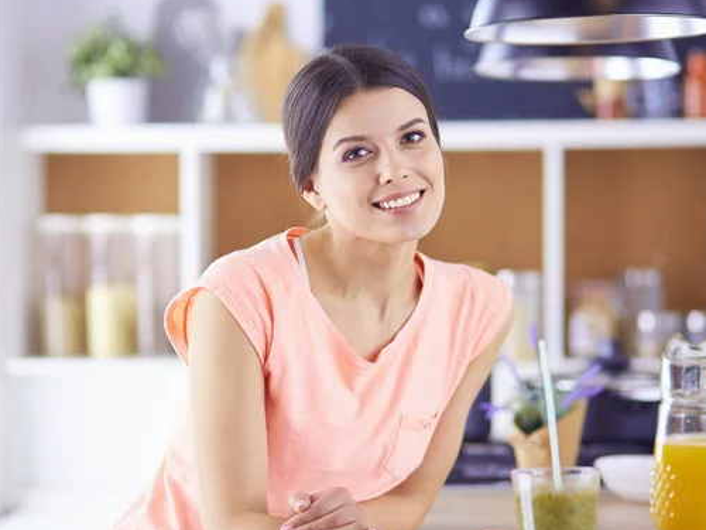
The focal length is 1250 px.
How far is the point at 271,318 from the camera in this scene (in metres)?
1.70

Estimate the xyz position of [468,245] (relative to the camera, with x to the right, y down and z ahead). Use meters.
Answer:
(0.37, -0.06, 4.09)

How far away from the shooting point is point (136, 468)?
399 cm

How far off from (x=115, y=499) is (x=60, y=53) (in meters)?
1.44

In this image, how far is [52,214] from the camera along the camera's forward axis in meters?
4.13

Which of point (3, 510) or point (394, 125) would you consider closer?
point (394, 125)

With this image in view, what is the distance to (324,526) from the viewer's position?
57.5 inches

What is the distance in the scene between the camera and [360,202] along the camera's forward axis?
1692mm

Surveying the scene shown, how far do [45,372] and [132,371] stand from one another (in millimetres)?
266

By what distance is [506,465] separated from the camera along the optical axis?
2589mm

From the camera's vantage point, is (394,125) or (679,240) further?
(679,240)

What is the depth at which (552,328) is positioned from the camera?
375 cm

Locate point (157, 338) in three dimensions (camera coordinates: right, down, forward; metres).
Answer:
(-0.61, 0.23, 3.92)

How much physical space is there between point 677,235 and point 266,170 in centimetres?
134

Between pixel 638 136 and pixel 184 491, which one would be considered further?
pixel 638 136

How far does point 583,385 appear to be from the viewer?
6.65 feet

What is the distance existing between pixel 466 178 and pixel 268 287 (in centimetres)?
245

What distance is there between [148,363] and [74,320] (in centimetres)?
28

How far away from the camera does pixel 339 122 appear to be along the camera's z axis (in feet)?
5.60

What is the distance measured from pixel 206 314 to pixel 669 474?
62 centimetres

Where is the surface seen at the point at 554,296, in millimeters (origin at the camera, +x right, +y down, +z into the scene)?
(599, 93, 3745)
